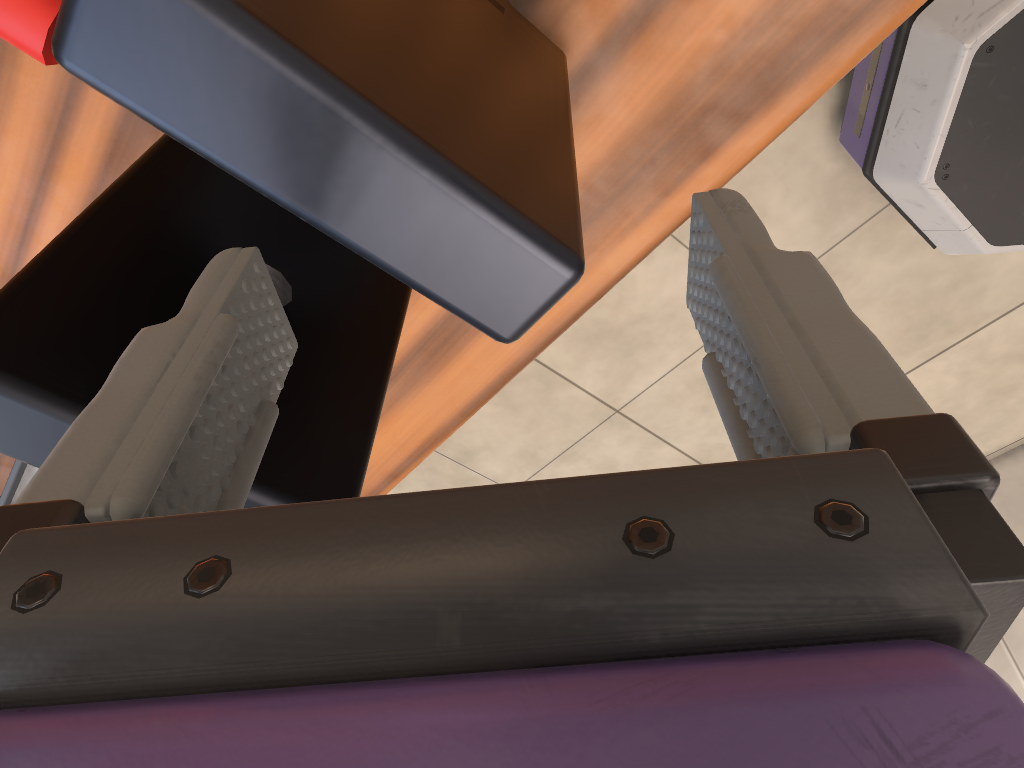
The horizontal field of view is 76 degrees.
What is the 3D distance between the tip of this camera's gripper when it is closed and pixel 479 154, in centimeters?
5.1

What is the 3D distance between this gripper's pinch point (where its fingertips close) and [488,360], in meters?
0.323

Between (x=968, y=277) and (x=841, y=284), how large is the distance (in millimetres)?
237

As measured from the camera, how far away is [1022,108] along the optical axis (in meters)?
0.813

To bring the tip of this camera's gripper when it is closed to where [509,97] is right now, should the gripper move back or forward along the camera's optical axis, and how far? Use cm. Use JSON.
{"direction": "forward", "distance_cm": 7.9}

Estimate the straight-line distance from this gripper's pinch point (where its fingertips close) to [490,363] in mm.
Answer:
325

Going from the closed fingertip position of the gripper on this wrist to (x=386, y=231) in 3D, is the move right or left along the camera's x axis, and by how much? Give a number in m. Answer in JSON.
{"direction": "left", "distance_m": 0.027}

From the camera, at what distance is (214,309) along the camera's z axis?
0.126 m

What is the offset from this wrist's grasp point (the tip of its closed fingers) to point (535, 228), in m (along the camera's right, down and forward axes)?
(0.014, -0.018, 0.029)

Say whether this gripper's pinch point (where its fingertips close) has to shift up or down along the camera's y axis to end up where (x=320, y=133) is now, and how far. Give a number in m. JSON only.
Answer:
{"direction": "up", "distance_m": 0.036}

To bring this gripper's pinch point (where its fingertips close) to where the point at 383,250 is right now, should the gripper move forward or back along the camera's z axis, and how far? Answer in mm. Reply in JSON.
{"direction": "forward", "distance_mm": 32}

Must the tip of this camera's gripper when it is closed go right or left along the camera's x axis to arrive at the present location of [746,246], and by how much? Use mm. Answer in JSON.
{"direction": "right", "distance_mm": 50}

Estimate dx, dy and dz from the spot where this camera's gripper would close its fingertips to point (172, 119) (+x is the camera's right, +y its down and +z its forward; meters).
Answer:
(-0.075, -0.039, 0.009)

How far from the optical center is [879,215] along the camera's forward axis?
3.892 ft

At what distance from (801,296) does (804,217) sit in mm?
1228

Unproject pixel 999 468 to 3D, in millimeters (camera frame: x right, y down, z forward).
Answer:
(1186, 206, 1594)

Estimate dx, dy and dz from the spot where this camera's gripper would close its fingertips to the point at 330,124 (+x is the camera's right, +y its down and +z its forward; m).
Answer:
(-0.037, -0.038, 0.008)

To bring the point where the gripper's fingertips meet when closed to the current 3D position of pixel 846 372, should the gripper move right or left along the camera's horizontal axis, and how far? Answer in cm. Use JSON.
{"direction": "right", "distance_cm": 5.3}

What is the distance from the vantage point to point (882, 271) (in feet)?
4.153

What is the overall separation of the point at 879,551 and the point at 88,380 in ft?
0.759
